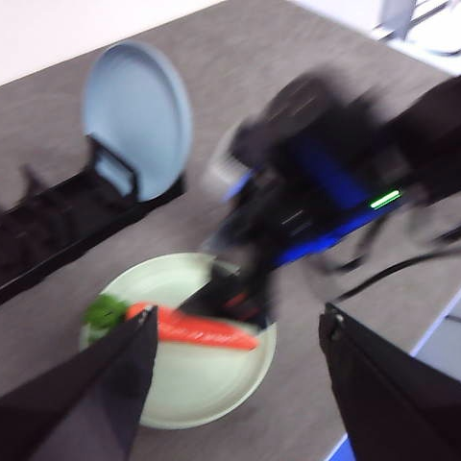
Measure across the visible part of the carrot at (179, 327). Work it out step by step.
True size ≈ 14.4 cm
Edge pixels: (127, 313), (254, 348)
Size in pixels = √((254 − 127)² + (348 − 313)²) = 132 px
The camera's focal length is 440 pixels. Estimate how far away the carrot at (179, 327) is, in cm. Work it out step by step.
Depth = focal length × true size ÷ size in pixels = 440 × 14.4 ÷ 132 = 48.0 cm
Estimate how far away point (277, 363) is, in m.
0.475
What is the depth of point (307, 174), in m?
0.283
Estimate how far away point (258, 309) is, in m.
0.359
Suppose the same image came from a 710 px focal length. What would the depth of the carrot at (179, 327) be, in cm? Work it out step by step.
Depth = focal length × true size ÷ size in pixels = 710 × 14.4 ÷ 132 = 77.5 cm
